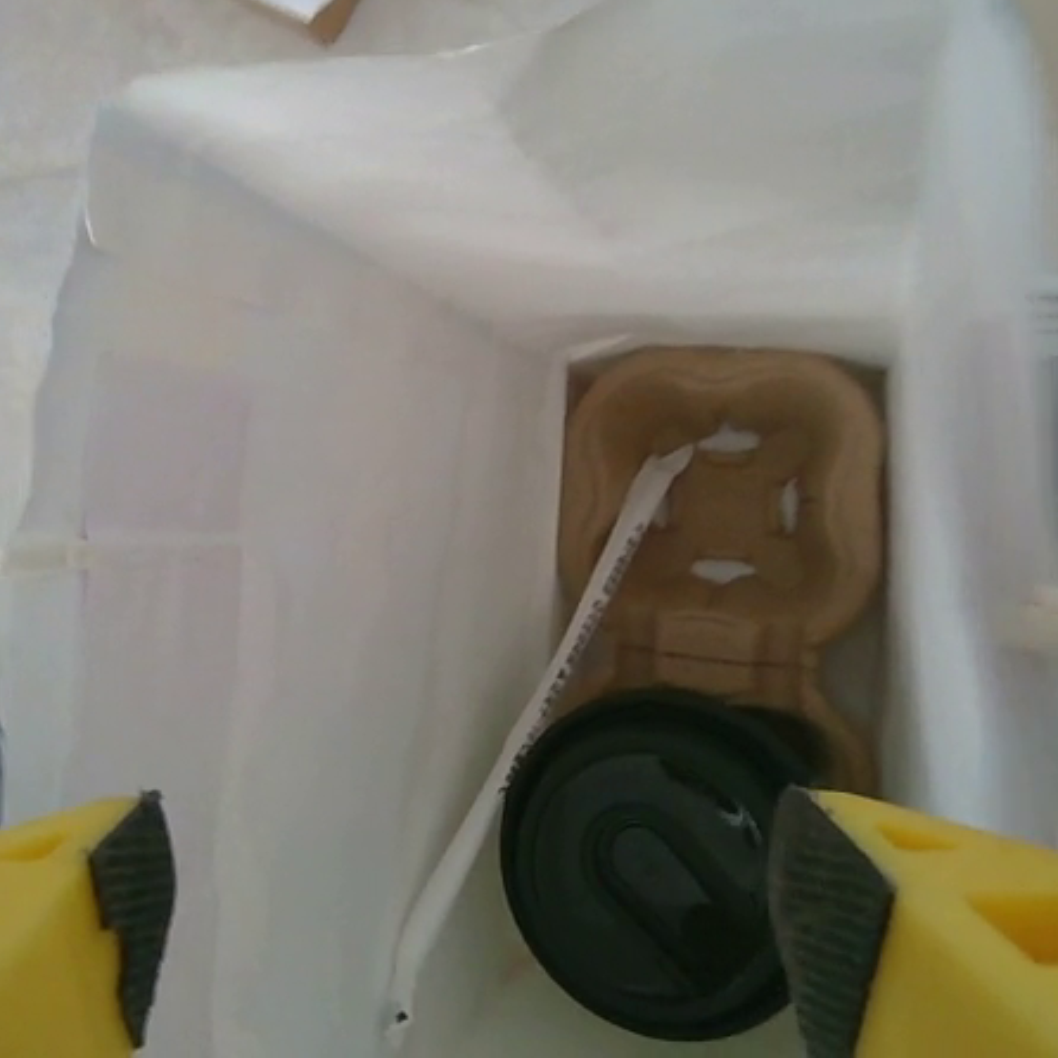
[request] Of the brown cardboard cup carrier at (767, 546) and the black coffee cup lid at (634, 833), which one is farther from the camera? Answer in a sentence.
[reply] The brown cardboard cup carrier is further away.
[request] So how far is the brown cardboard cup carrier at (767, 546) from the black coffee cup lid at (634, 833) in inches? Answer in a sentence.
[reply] It's about 5.6 inches.
